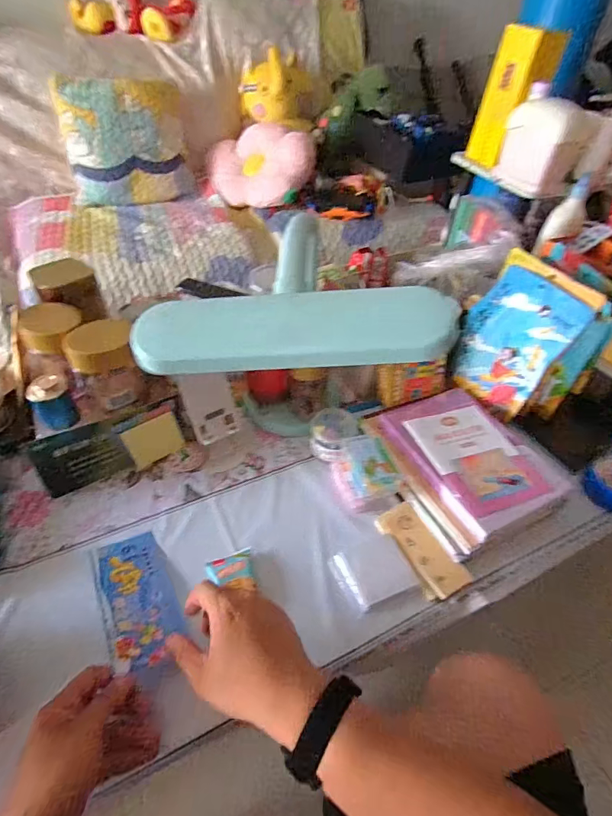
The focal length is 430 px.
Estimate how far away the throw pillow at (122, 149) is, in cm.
141.4
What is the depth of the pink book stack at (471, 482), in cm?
64.2
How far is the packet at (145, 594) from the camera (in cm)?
49.8
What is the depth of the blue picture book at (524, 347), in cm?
68.6
